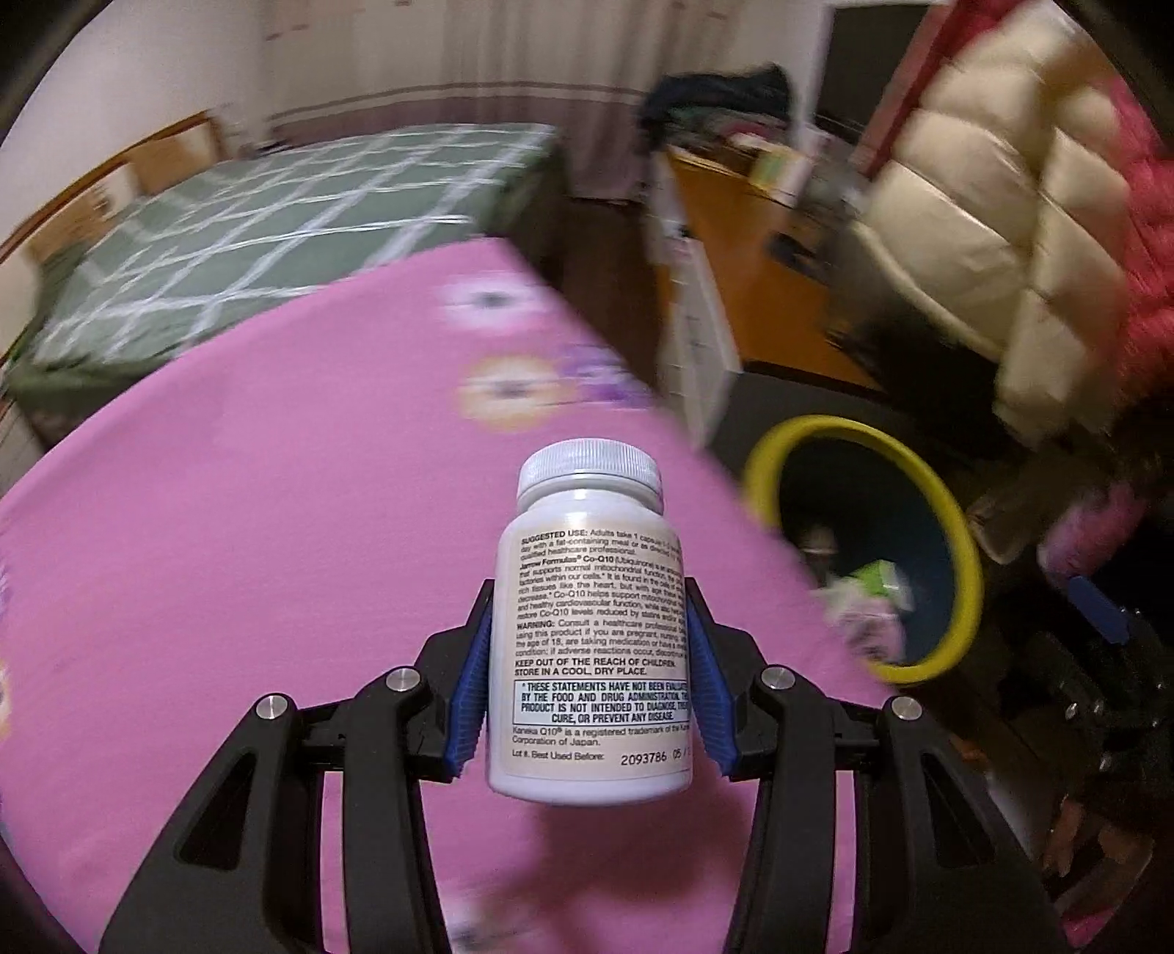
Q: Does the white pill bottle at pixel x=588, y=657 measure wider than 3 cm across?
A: yes
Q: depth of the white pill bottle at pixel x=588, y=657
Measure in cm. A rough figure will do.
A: 8
